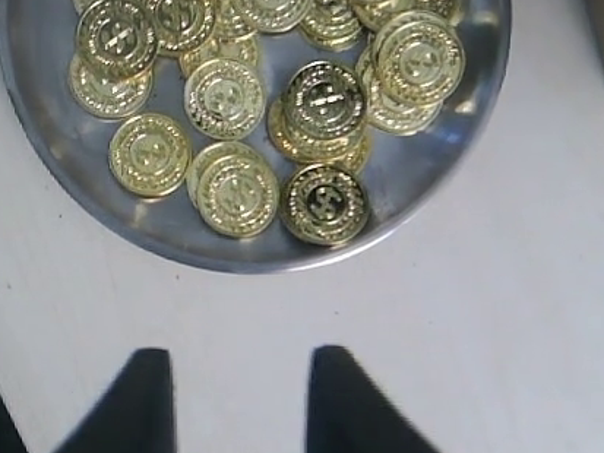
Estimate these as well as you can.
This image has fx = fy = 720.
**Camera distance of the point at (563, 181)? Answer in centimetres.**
31.4 cm

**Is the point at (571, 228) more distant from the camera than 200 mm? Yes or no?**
yes

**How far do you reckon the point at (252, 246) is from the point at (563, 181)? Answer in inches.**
5.2 in

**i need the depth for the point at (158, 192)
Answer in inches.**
11.5 in

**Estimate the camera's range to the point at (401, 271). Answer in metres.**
0.309 m

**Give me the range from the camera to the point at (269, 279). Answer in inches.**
11.9 in

